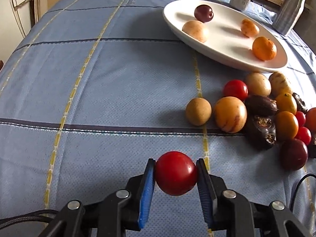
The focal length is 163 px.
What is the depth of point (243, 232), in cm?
5.1
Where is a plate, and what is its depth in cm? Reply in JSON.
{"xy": [230, 39], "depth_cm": 27.2}
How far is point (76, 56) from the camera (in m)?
0.198
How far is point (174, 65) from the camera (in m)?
0.215
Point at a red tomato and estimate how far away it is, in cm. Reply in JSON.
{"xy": [175, 177], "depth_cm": 10.2}
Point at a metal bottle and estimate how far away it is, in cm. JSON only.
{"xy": [290, 13], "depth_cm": 33.6}
